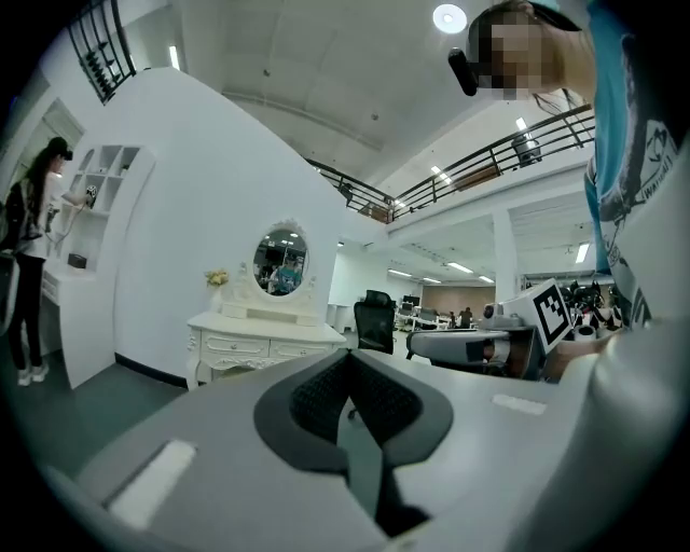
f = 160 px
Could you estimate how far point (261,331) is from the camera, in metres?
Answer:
0.864 m.
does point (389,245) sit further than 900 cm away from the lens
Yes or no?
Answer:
no
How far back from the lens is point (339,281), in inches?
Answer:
About 167.6 in from the camera.
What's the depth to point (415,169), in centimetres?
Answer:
Depth: 439.8 cm.
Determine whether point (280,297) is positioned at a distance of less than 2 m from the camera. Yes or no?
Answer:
yes
